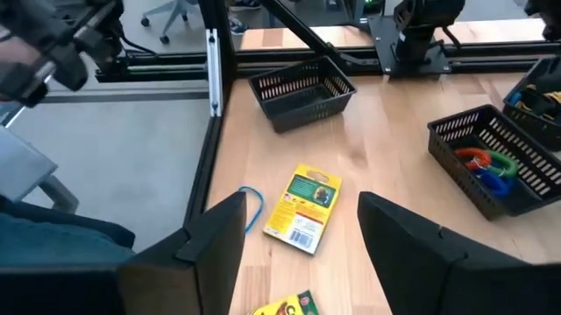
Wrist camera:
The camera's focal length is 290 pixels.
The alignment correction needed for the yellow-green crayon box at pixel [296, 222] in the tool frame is 1.2 centimeters to the right and 15.6 centimeters down.
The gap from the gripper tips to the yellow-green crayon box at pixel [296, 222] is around 27.1 centimeters.
